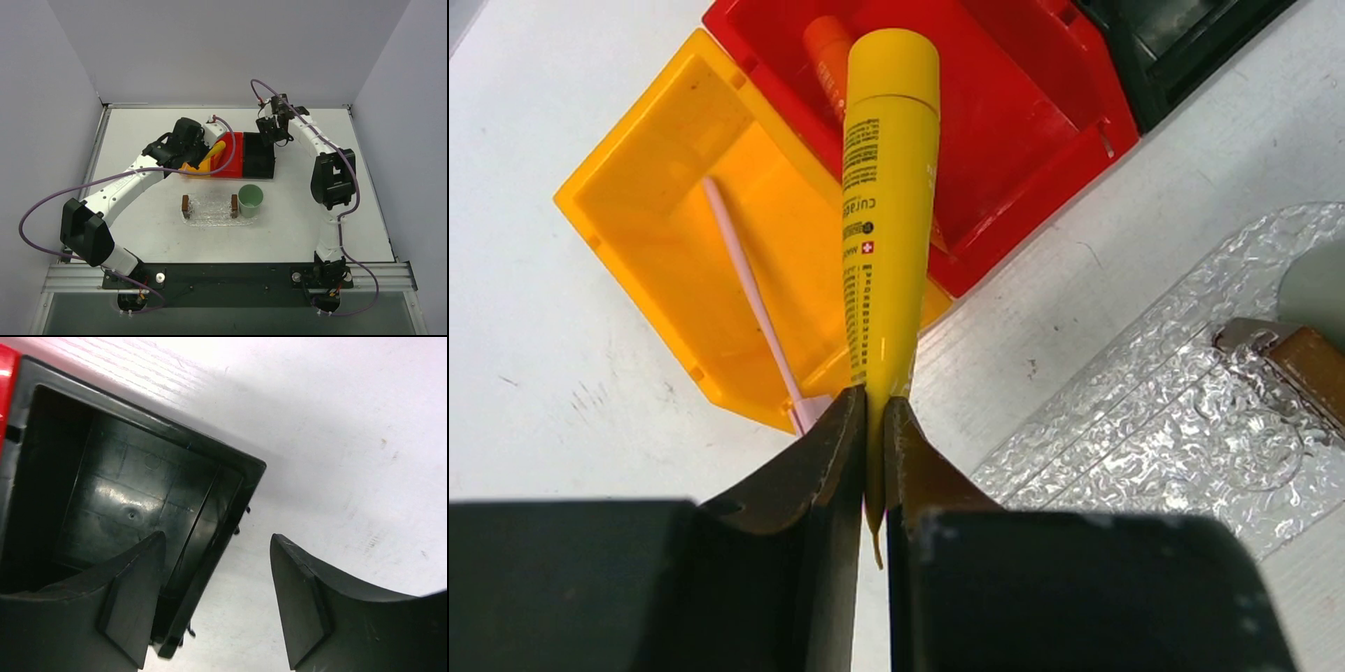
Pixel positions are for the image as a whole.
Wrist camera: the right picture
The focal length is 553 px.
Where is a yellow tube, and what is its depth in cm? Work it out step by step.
Pixel: (886, 210)
Edge pixels: (845, 295), (922, 298)
Apparent size = √((922 − 845)² + (298 − 295)²) = 77 px
Actual size ≈ 2.2 cm
Depth = focal length × actual size / apparent size = 553 × 2.2 / 77 = 15.8 cm
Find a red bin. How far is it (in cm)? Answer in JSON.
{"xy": [1037, 98], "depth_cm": 30.0}
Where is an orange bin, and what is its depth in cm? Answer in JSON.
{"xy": [659, 182], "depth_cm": 31.4}
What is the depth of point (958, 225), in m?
0.311
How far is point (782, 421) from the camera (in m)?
0.300
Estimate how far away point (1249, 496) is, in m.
0.294
